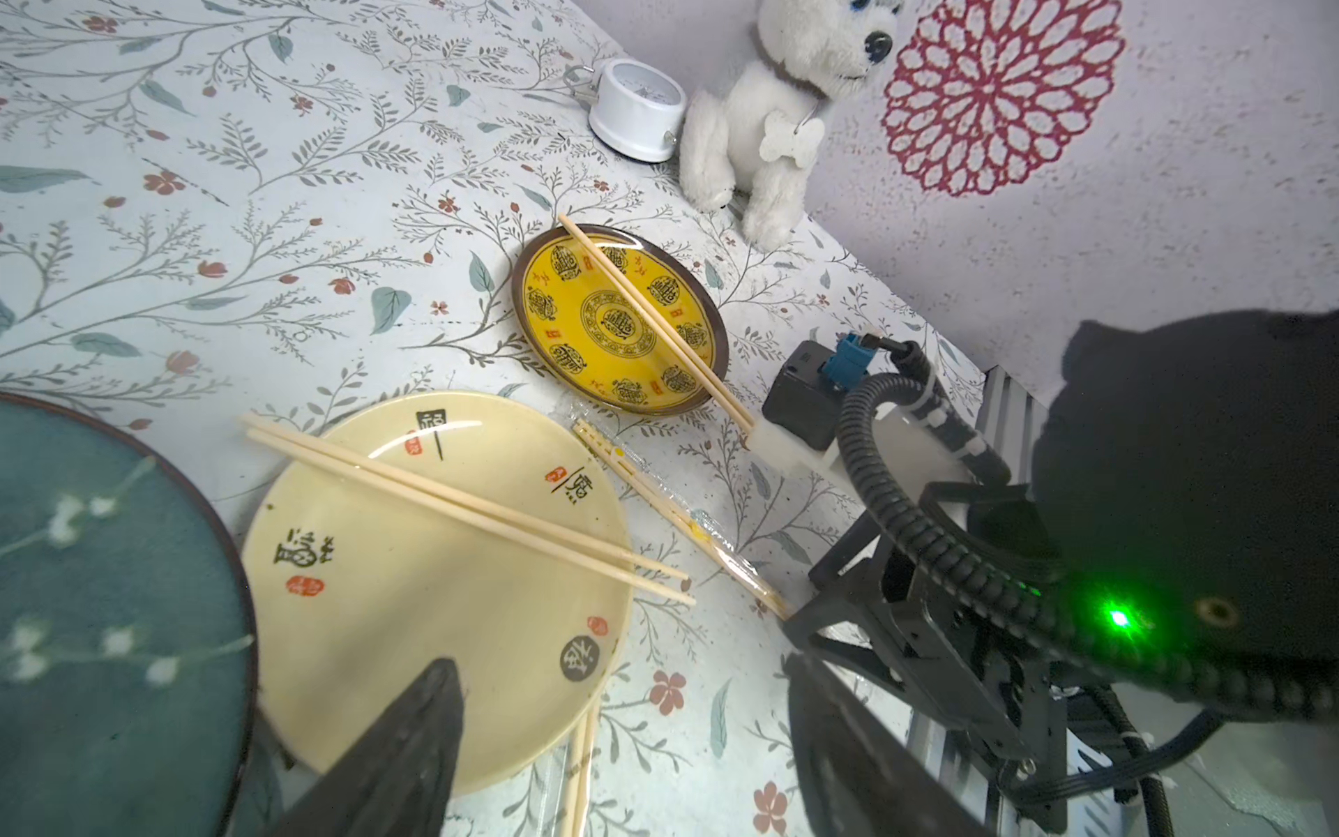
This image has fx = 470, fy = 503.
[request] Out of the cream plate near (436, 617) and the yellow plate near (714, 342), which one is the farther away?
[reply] yellow plate
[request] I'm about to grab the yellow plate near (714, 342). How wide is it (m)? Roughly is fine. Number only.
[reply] 0.15
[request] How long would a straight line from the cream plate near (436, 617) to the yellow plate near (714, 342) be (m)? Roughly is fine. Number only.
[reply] 0.23
